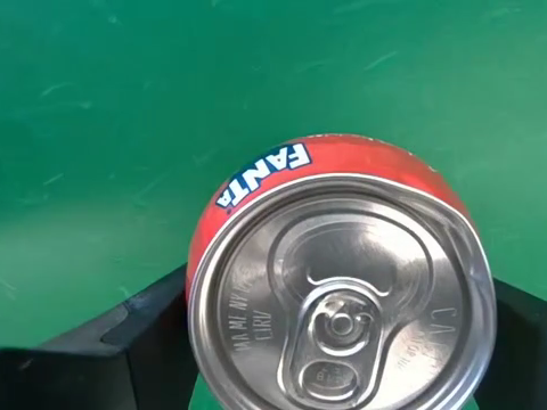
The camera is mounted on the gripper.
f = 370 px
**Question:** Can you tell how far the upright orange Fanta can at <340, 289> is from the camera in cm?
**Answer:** Roughly 6.7 cm.

